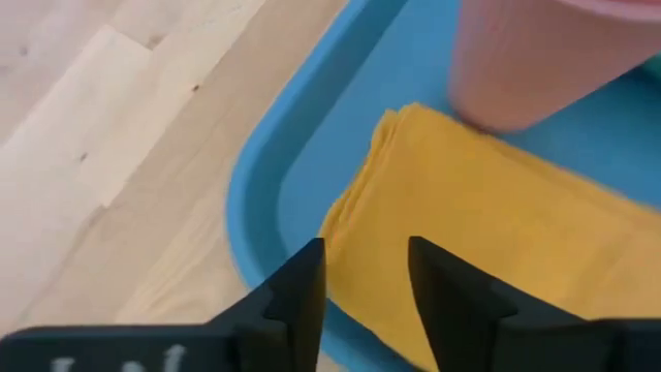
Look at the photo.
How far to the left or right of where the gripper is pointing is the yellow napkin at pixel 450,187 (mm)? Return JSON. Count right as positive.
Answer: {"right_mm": 53}
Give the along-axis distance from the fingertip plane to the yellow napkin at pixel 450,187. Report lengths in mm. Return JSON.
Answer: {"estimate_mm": 72}
